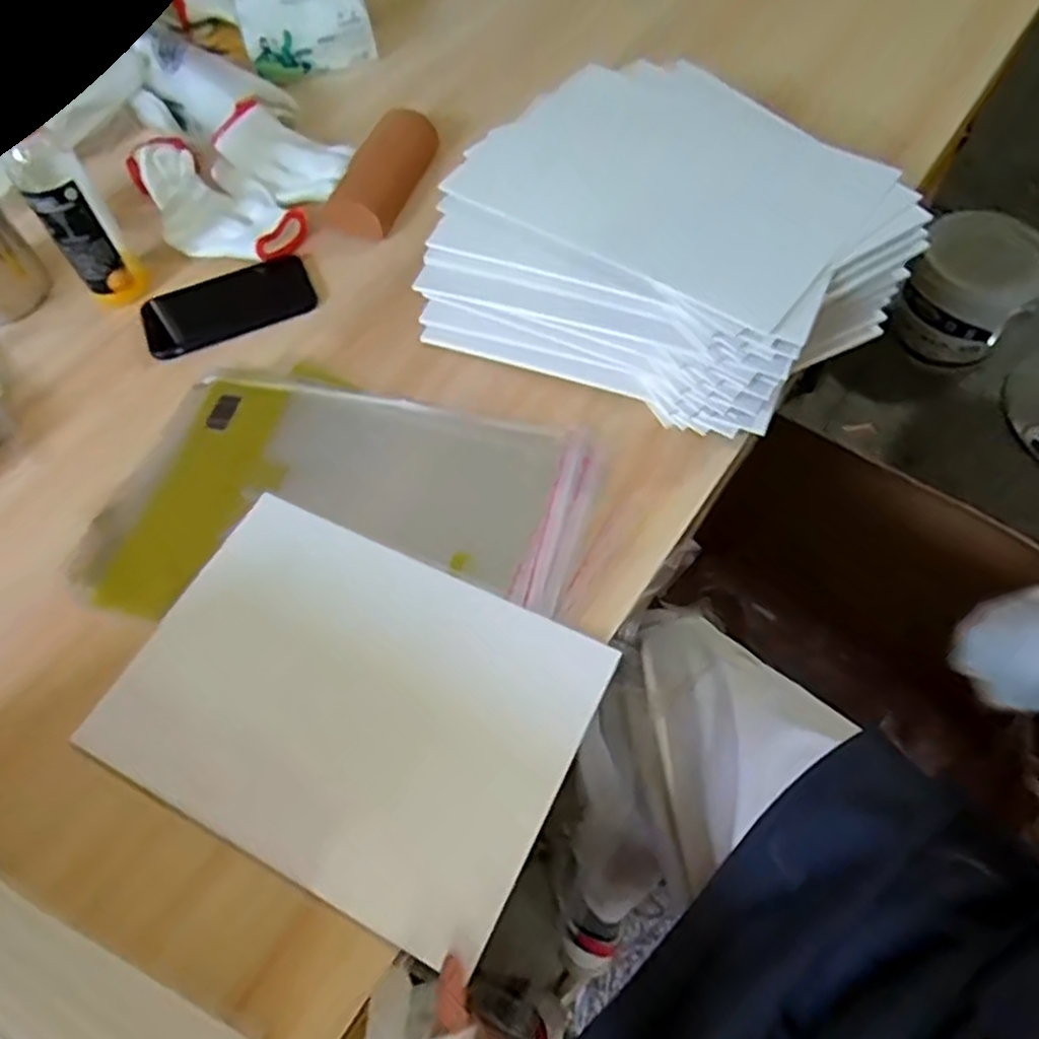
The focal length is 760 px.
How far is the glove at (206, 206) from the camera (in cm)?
73.8
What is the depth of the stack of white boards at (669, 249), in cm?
62.4
